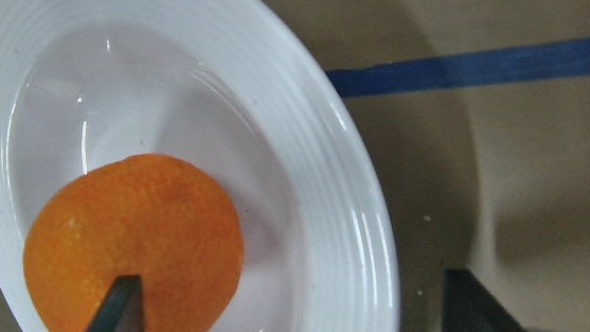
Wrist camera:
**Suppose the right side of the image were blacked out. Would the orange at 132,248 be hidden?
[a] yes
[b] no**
[b]

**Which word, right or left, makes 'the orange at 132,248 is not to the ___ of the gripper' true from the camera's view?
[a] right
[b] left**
[a]

